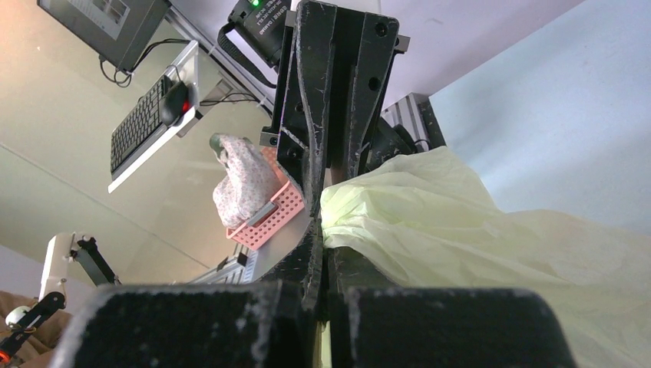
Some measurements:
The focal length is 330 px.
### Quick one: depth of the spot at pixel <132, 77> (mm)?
836 millimeters

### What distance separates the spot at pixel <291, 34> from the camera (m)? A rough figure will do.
0.21 meters

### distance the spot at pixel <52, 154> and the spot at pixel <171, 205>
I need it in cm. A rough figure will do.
47 centimeters

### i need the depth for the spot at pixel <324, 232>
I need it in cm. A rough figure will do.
12 centimeters

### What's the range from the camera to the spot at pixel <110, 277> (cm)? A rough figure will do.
88 centimeters

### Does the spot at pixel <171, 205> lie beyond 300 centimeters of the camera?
no

